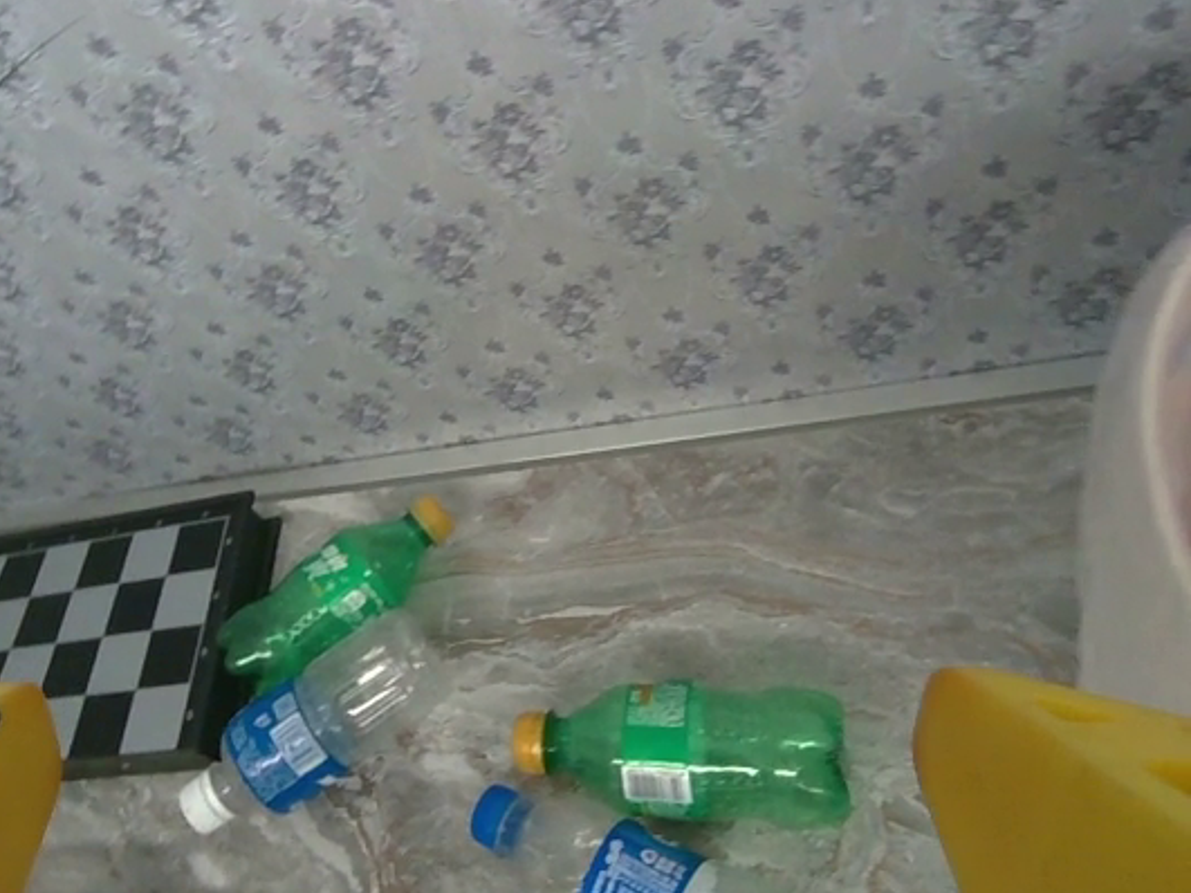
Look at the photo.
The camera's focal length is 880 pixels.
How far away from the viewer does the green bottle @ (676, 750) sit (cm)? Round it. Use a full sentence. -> The camera sees the green bottle @ (676, 750) at a depth of 40 cm.
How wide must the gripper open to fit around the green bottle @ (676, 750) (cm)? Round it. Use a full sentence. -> A grasp on the green bottle @ (676, 750) requires a jaw opening of about 6 cm.
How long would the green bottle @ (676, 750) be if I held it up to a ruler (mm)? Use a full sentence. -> A ruler laid along the green bottle @ (676, 750) would read about 156 mm.
